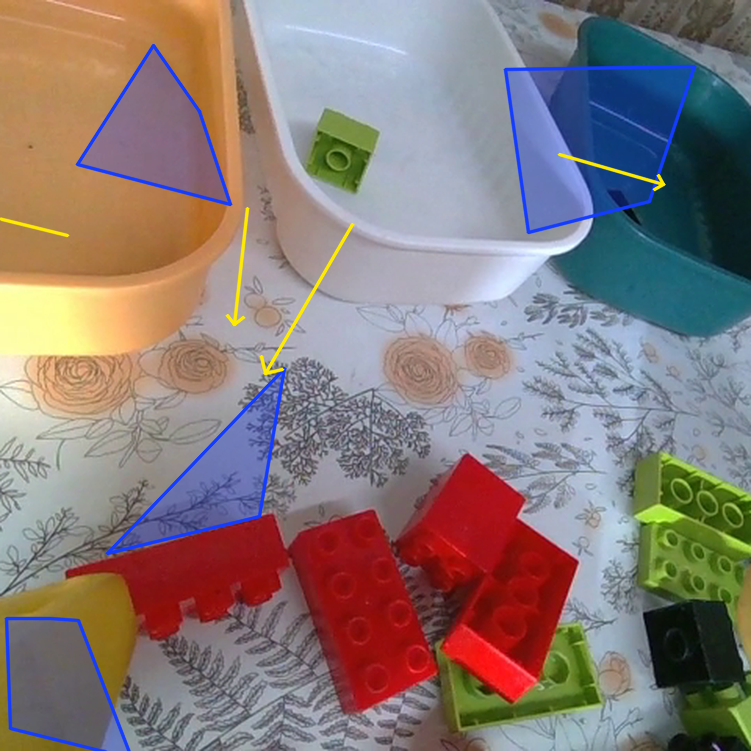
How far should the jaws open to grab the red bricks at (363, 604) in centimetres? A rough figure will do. ~3 centimeters.
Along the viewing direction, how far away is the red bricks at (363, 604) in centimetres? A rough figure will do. ~22 centimeters.
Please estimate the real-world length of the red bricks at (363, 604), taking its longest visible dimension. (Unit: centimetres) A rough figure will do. ~6 centimeters.
